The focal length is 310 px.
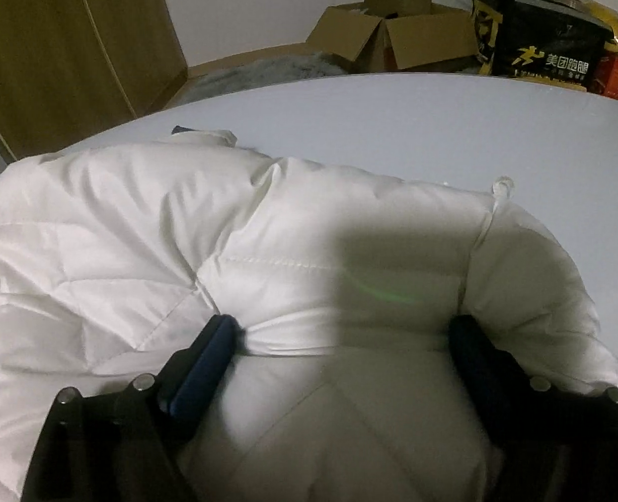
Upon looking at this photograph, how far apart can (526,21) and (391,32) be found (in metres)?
0.563

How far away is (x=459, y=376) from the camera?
8.2 centimetres

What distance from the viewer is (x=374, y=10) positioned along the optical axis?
0.828m

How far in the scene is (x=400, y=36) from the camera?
714 millimetres

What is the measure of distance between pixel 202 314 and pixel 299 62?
4.204ft

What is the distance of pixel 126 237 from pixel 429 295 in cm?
14.4

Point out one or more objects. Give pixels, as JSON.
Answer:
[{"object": "wooden wardrobe", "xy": [55, 36]}, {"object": "table", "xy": [493, 135]}, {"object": "jacket", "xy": [120, 234]}]

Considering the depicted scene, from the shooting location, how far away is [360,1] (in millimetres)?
1043

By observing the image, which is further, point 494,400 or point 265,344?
point 265,344

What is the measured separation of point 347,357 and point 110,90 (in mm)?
1126

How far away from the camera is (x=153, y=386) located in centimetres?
6.7

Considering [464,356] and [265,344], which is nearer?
[464,356]

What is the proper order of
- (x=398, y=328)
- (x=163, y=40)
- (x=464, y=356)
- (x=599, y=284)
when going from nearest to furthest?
(x=464, y=356), (x=398, y=328), (x=599, y=284), (x=163, y=40)

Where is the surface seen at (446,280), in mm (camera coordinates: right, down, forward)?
(49, 11, 102)

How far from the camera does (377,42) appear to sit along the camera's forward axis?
30.29 inches

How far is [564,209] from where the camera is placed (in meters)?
0.161

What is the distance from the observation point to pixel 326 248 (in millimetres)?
110

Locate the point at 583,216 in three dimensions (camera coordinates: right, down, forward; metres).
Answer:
(0.200, -0.024, 0.154)
